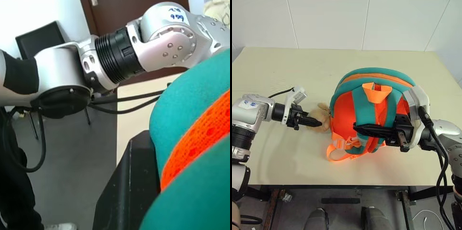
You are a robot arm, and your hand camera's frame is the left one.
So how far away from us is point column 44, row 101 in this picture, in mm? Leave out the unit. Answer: 316
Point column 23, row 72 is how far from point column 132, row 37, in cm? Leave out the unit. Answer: 12
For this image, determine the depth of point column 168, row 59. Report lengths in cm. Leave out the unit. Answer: 31
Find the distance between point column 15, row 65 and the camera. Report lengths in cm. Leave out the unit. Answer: 30
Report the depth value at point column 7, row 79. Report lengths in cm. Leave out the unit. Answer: 30
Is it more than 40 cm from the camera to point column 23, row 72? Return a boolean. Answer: false
